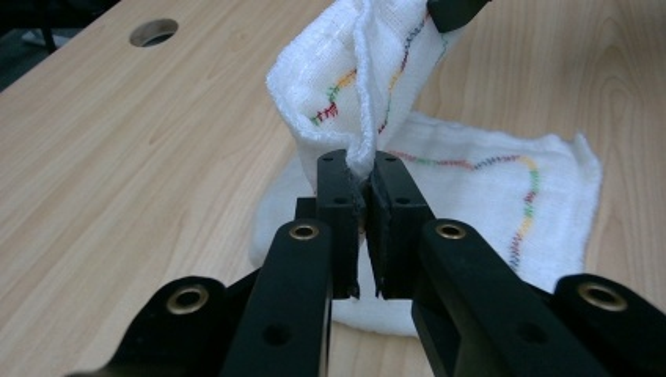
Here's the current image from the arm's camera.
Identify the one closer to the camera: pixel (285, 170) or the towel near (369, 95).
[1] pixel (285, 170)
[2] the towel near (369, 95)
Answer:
2
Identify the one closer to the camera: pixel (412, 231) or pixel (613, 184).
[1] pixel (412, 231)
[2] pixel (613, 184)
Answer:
1
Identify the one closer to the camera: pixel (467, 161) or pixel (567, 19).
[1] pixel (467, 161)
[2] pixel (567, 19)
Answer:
1
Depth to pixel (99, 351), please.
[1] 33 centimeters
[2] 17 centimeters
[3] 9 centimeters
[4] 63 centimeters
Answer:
2
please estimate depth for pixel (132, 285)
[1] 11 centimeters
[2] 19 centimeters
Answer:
2
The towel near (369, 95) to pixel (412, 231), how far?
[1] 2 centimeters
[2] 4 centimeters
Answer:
2
